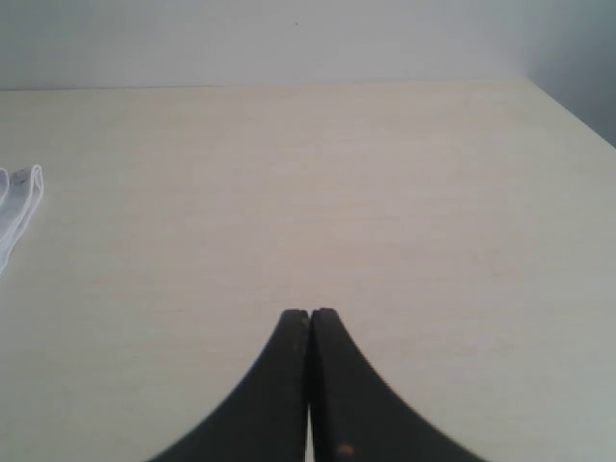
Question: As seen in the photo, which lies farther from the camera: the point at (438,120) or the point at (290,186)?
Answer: point at (438,120)

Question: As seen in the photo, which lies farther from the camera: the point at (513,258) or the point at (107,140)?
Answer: point at (107,140)

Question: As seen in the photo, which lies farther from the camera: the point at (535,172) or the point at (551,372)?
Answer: point at (535,172)

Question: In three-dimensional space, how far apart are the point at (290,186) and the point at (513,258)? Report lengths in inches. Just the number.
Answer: 8.0

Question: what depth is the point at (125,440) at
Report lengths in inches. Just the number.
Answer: 10.2

